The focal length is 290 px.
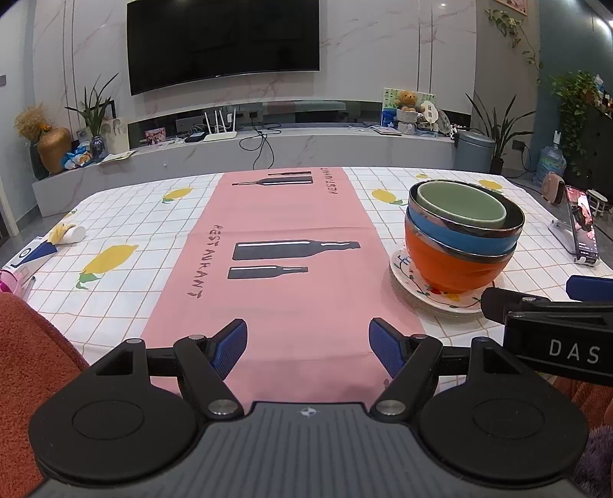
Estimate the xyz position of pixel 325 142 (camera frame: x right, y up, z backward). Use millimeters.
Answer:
(108, 671, -1604)

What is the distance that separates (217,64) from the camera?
1.392 meters

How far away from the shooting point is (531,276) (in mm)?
336

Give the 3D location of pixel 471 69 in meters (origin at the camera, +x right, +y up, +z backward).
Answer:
(1.227, 1.396, -1.538)

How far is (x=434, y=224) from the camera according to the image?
0.239 metres

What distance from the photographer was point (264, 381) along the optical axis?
231mm

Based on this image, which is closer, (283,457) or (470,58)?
(283,457)

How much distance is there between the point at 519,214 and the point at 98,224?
71.5 centimetres

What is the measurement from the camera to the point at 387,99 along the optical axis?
66.11 inches

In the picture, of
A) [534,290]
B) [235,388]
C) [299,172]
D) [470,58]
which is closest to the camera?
[235,388]

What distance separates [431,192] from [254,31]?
66.00 inches

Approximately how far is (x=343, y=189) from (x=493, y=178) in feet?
1.695

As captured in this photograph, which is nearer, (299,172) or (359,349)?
(359,349)

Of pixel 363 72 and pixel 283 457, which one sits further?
pixel 363 72

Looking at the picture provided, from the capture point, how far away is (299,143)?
1.594 metres

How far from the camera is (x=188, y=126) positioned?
1.669 metres

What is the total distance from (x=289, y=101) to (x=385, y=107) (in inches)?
25.56

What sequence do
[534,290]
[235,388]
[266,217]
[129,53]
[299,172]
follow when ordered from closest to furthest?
1. [235,388]
2. [534,290]
3. [266,217]
4. [299,172]
5. [129,53]

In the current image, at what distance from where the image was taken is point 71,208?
5.279 ft

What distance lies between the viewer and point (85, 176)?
1500mm

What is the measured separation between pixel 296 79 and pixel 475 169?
4.184ft

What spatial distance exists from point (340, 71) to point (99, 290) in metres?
1.837

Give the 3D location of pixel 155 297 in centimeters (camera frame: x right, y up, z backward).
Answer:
(-18.8, -5.2, -31.7)
